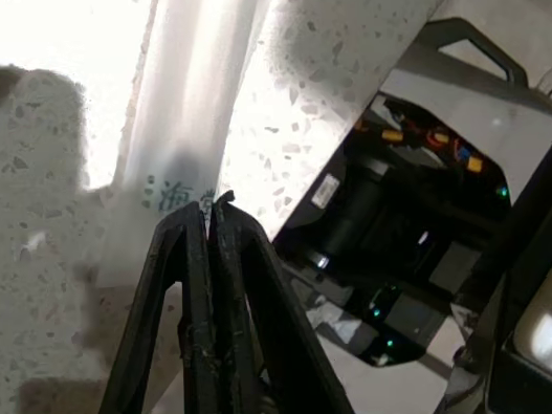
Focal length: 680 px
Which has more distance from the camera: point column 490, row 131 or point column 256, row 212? point column 490, row 131
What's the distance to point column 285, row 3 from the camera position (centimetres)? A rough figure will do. 21
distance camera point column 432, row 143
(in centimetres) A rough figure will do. 98
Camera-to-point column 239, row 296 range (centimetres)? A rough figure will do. 11
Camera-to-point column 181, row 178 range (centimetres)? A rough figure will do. 19
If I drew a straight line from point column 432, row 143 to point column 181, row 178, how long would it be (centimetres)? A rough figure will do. 83
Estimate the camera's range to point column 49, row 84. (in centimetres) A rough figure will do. 19
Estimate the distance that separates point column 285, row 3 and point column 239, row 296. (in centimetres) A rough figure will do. 13
